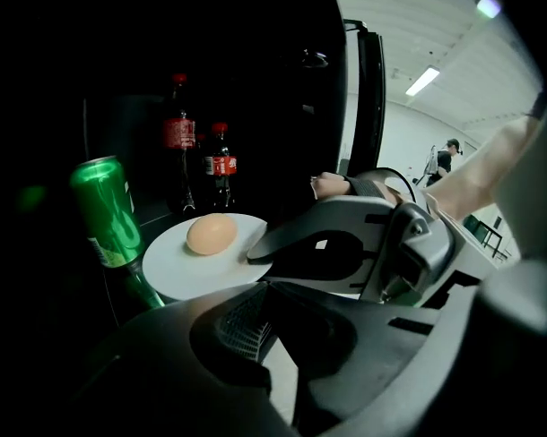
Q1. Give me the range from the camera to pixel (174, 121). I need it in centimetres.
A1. 14.5 centimetres.

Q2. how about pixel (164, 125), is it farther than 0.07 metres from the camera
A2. Yes.

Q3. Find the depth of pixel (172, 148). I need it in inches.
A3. 6.4 inches.

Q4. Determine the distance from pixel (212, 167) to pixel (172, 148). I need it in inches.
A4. 2.8 inches.

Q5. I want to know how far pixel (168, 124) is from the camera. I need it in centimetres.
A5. 14.4 centimetres.

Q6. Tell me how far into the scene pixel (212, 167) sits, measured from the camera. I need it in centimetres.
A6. 21.4 centimetres.

